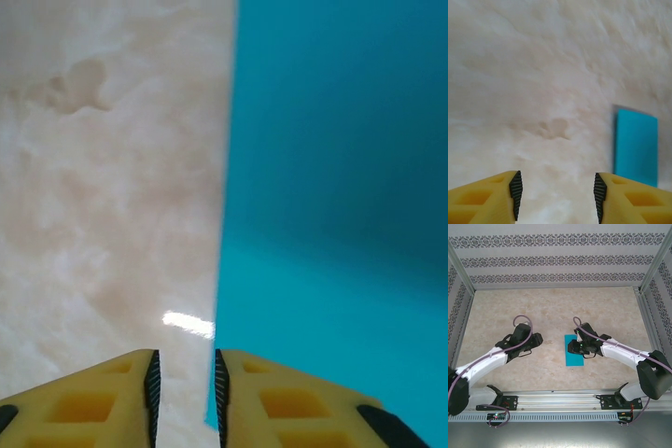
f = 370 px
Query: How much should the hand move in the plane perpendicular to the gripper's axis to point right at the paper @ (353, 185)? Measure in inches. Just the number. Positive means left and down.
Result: (-2.4, -1.1)
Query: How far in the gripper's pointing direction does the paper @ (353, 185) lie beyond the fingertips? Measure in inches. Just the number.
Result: 2.3
